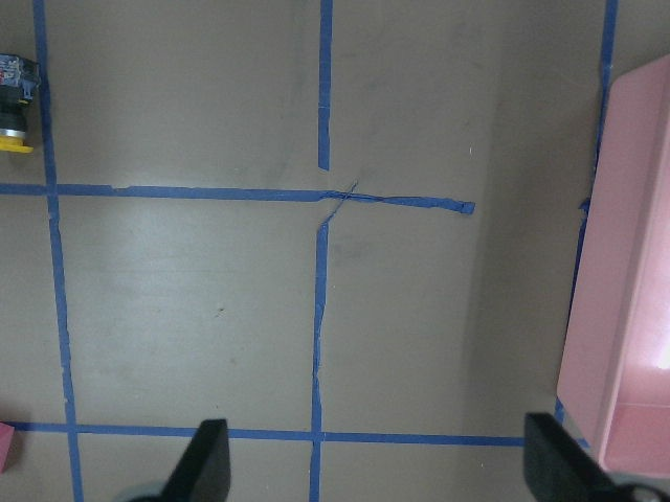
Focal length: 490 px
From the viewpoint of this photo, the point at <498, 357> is 461 millimetres away.
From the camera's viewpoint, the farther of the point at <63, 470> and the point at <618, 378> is the point at <63, 470>.
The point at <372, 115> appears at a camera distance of 419 millimetres.
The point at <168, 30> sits 408 millimetres from the camera.
